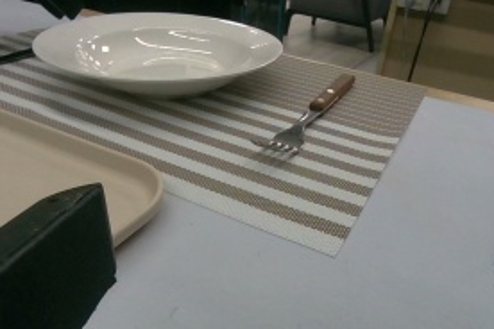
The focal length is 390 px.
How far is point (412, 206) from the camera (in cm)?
23.4
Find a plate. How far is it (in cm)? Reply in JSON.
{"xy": [160, 56], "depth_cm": 40.2}
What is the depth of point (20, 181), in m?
0.219
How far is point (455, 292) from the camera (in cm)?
18.0
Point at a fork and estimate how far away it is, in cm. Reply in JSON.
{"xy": [287, 142], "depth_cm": 28.6}
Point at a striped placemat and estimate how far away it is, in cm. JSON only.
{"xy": [298, 195], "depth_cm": 23.4}
